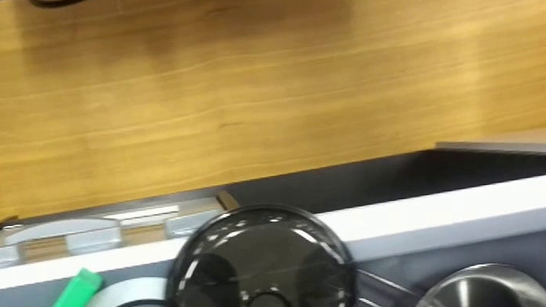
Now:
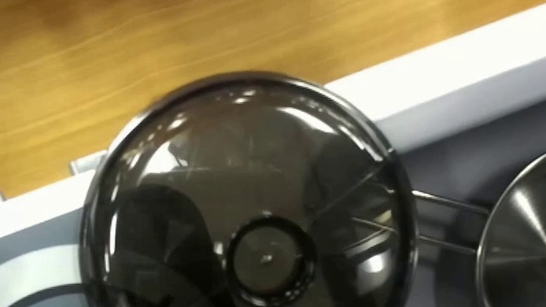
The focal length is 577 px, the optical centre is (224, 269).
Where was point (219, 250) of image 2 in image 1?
[244, 298]
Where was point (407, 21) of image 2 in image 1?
[446, 100]
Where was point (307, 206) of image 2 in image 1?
[297, 284]
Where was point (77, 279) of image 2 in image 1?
[161, 297]
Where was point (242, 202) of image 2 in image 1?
[261, 276]
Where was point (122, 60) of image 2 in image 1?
[203, 90]
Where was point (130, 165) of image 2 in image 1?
[204, 244]
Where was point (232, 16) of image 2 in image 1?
[300, 70]
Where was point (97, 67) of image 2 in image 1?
[182, 92]
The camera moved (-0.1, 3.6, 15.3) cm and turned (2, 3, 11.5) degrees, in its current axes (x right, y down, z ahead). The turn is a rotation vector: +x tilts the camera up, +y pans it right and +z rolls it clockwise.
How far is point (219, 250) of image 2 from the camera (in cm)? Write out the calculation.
Same point in image 1: (244, 298)
Lens distortion: small
With the camera's turn undone = (244, 298) rotated by (-2, -3, -11.5) degrees = (221, 317)
Disparity in y = 317 - 250 = 67 px
Pixels from centre = 317 - 269 = 48 px
Depth = (focal length * move down - pixels from centre * move ahead) / disparity = (577 * 3.6 - 48 * 15.3) / 67 = (2077.2 - 734.4) / 67 = 1342.8 / 67 = 20.0 cm
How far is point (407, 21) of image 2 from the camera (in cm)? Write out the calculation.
Same point in image 1: (446, 100)
Lens distortion: small
With the camera's turn undone = (446, 100) rotated by (-2, -3, -11.5) degrees = (375, 88)
Disparity in y = 88 - 21 = 67 px
Pixels from centre = 88 - 269 = -181 px
Depth = (focal length * move down - pixels from centre * move ahead) / disparity = (577 * 3.6 - (-181) * 15.3) / 67 = (2077.2 - (-2769.3)) / 67 = 4846.5 / 67 = 72.3 cm
